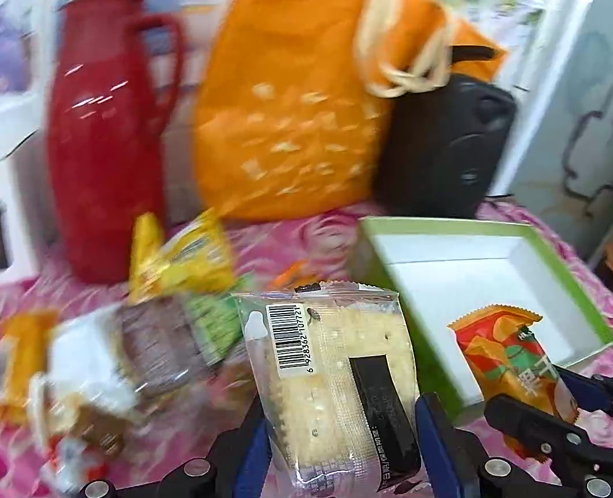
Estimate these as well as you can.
The distance separating the surface at (459, 221) and the surface at (264, 317) is roughly 34.1 cm.
The camera is separated from the surface at (157, 37) by 31.6 cm.
Looking through the camera, the surface at (443, 382) is about 23.0 cm away.
The surface at (260, 236) lies at a distance from the surface at (157, 37) of about 26.8 cm.
The depth of the surface at (593, 391) is 13.6 cm.
Measured from the camera, the surface at (459, 221) is 38.8 cm away.
